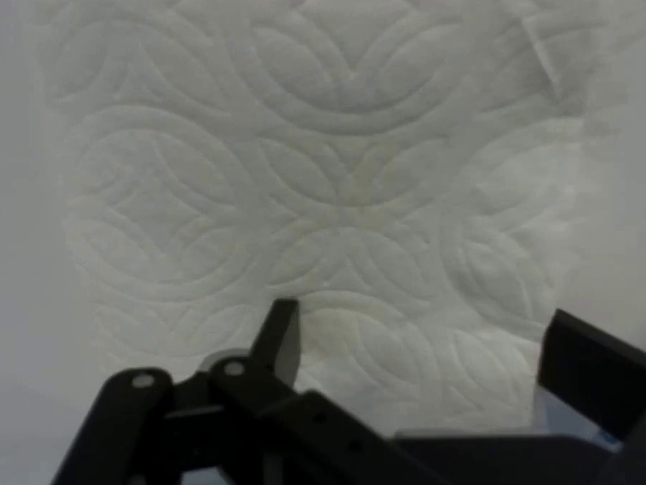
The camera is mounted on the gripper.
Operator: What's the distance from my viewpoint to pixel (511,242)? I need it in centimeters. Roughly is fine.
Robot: 14 centimeters
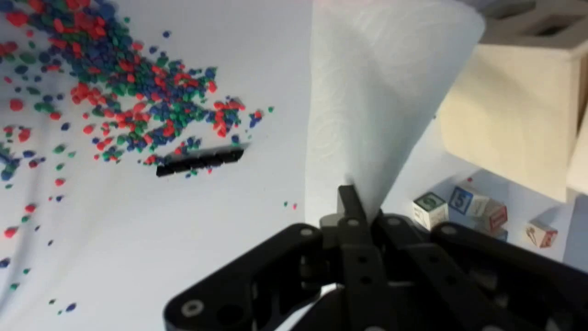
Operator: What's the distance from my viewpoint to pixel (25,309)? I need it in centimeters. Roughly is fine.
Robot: 30 centimeters
